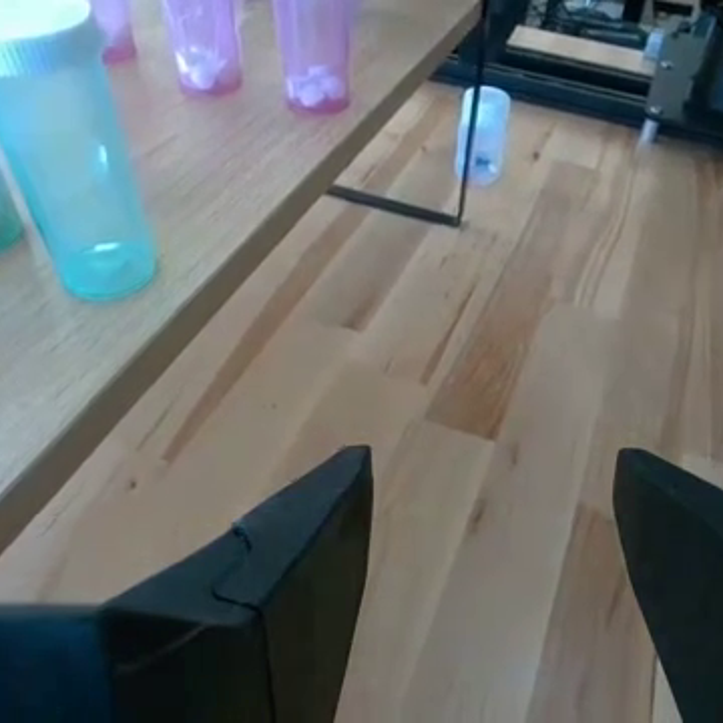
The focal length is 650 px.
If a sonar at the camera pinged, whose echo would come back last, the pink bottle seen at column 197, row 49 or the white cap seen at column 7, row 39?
the pink bottle
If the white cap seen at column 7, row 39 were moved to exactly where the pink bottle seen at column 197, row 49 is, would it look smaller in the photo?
yes
